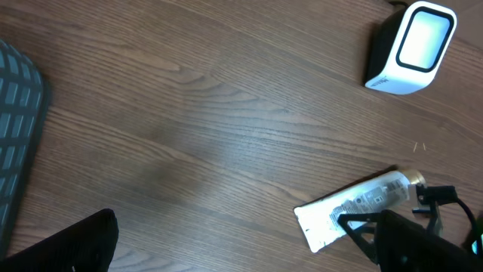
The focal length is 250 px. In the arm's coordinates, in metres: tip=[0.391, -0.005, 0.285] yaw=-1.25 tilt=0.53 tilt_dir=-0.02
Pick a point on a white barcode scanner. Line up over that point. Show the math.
White barcode scanner: pixel (415, 34)
Where the gripper would land: (204, 165)
Error right in the image ≈ 0.301 m
Error up in the image ≈ 0.198 m
Image right, in the arm's axes = (cos(yaw), sin(yaw)) = (cos(-1.25), sin(-1.25)) = (0.315, -0.949)
Image up, in the arm's axes = (-sin(yaw), cos(yaw)) = (0.949, 0.315)
Move = error right × image right + error up × image up = 0.301 × (0.315, -0.949) + 0.198 × (0.949, 0.315) = (0.283, -0.223) m
Target = tip + move = (0.391, -0.005) + (0.283, -0.223) = (0.674, -0.228) m
Distance to move = √(0.283² + (-0.223)²) = 0.360 m
Lined up before moving (within 0.02 m)? 0.360 ≥ 0.02, so no
